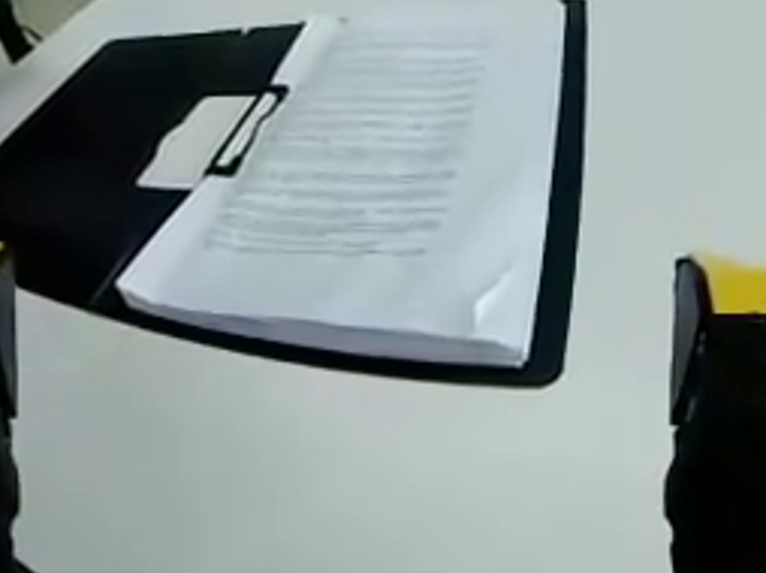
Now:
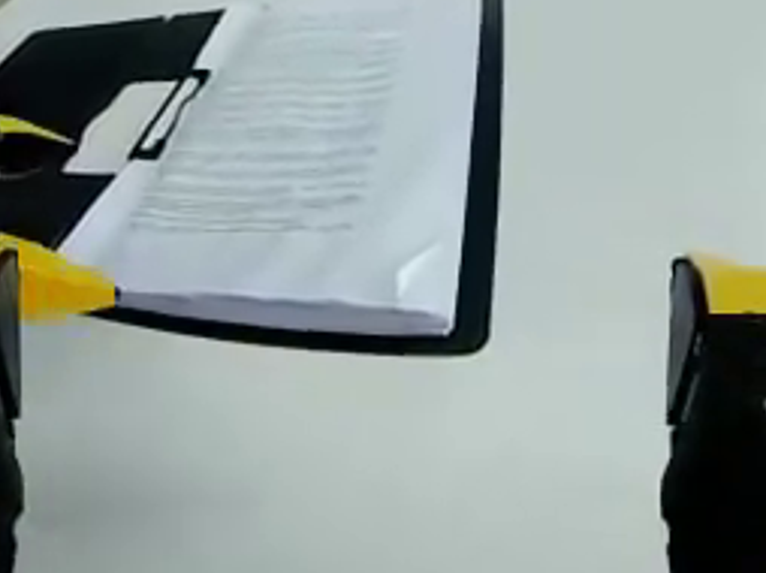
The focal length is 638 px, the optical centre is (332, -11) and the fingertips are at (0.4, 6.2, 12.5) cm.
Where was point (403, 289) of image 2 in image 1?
[480, 318]
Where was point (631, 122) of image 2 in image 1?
[712, 147]
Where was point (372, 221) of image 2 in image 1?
[448, 247]
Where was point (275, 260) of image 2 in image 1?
[351, 285]
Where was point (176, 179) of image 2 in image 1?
[252, 197]
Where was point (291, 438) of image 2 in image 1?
[357, 465]
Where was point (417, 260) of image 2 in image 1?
[494, 289]
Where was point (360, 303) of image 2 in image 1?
[436, 331]
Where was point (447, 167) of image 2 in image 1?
[527, 192]
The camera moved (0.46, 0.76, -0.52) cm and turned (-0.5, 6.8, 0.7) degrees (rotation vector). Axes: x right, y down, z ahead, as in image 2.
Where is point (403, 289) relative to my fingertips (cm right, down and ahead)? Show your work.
In image 1: (480, 318)
Lens distortion: too large to triangulate
Depth by eye ≈ 24.8 cm
Right of the camera ≈ 3.0 cm
Down from the camera ≈ 12.7 cm
Offset = (right, down, depth) - fingertips = (3.0, 12.7, 24.8) - (0.4, 6.2, 12.5) = (2.6, 6.5, 12.3) cm
Would closing now pinch that exact spot? no
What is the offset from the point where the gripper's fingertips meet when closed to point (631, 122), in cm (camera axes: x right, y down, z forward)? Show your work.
In image 1: (712, 147)
Lens distortion: too large to triangulate
Depth by eye ≈ 31.7 cm
Right of the camera ≈ 16.4 cm
Down from the camera ≈ 7.3 cm
Offset = (right, down, depth) - fingertips = (16.4, 7.3, 31.7) - (0.4, 6.2, 12.5) = (16.0, 1.1, 19.2) cm
Would closing now pinch that exact spot? no
